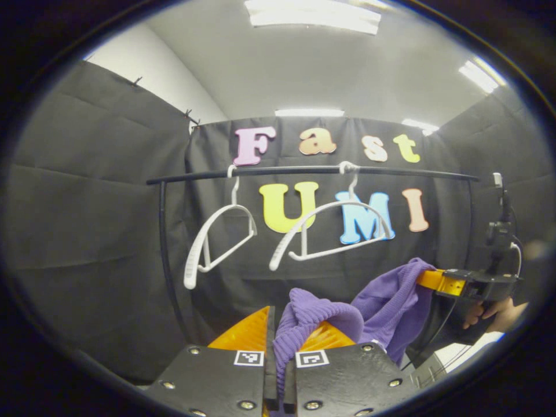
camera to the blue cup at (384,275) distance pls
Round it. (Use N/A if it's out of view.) N/A
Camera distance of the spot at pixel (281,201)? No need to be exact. 1053 millimetres
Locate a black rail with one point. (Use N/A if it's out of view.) (310,171)
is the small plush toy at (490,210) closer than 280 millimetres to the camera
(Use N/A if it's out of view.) N/A
